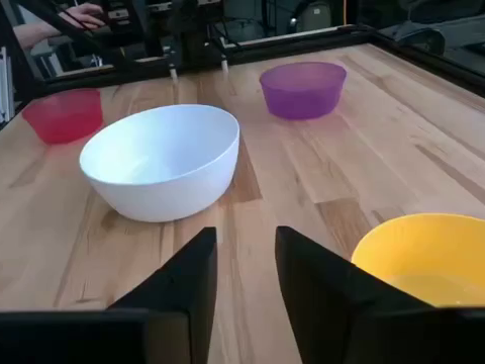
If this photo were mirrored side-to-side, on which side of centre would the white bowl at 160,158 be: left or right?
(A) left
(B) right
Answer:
B
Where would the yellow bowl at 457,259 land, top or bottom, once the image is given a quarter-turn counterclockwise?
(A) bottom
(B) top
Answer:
B
